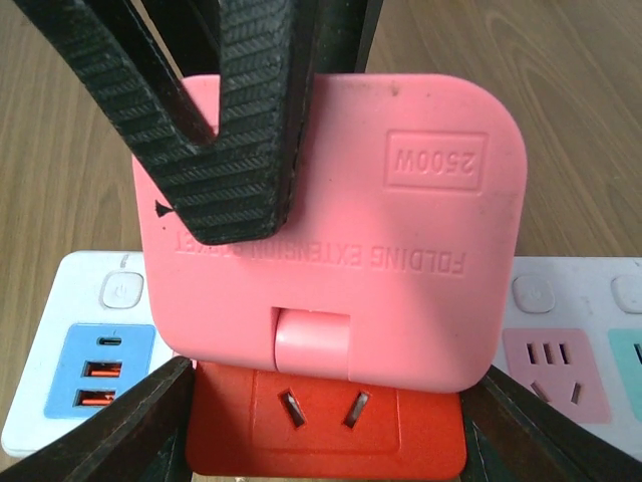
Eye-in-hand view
Operator: Between the surface at (152,262) and the surface at (613,195), which is nearer the lens? Tell me briefly.
Robot: I'd say the surface at (152,262).
Operator: How far is the surface at (222,140) from where the picture was taken? Tell me briefly.
Robot: The camera is 5.4 centimetres from the surface at (222,140).
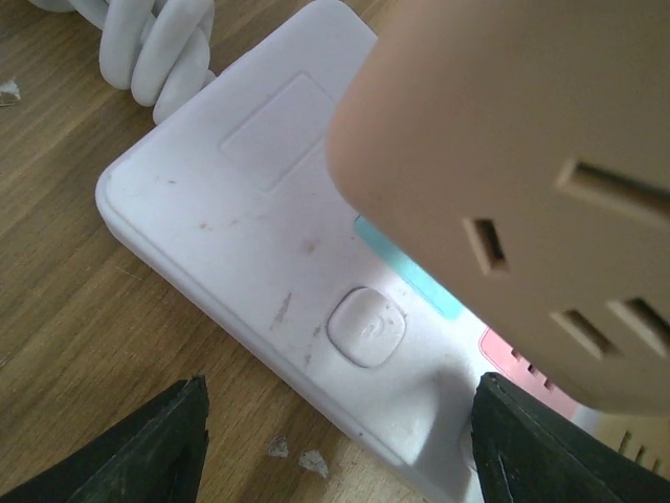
Operator: Between the surface at (624,253) and the surface at (388,358), which is nearer the lens? Tell me briefly.
Robot: I'd say the surface at (624,253).
Operator: How far is the surface at (268,484) from where the picture was taken? Tell me briefly.
Robot: The camera is 10.6 centimetres from the surface at (268,484).
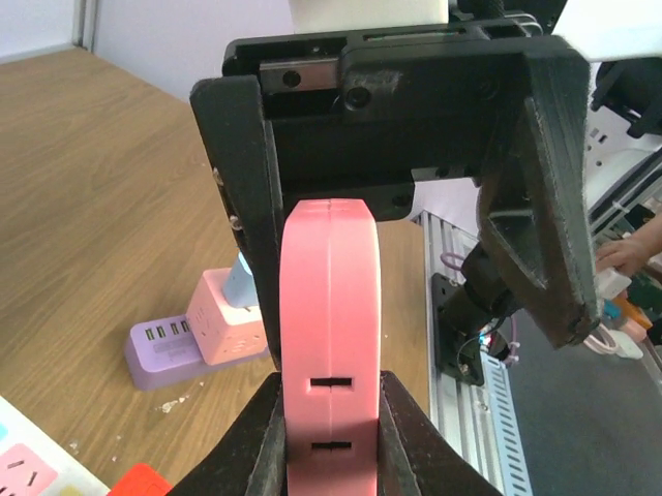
Operator: Between the surface at (381,417) and the surface at (48,469), which is nearer the lens? Tell me briefly.
Robot: I'd say the surface at (381,417).
Operator: How far is the surface at (494,101) from where the picture was taken? Tell me briefly.
Robot: The camera is 12.8 centimetres from the surface at (494,101).
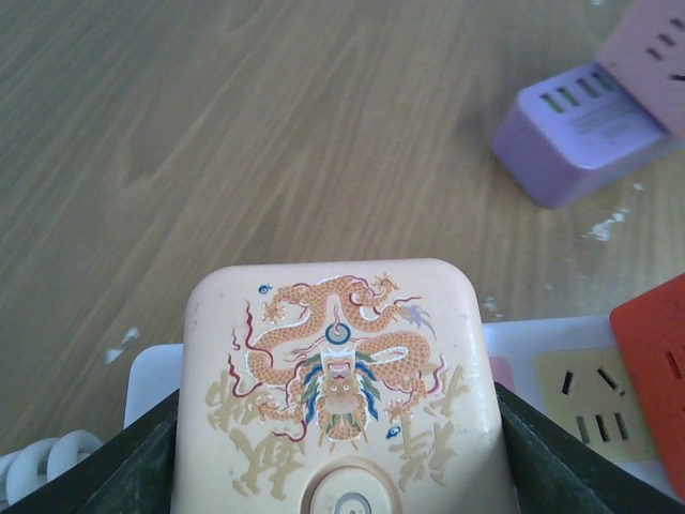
Operator: Between the surface at (341,418) and the surface at (612,48), which is nearer the lens? Tell me briefly.
Robot: I'd say the surface at (341,418).
Operator: How far is the surface at (471,187) from where the picture was taken? Tell me briefly.
Robot: The camera is 20.0 centimetres from the surface at (471,187).
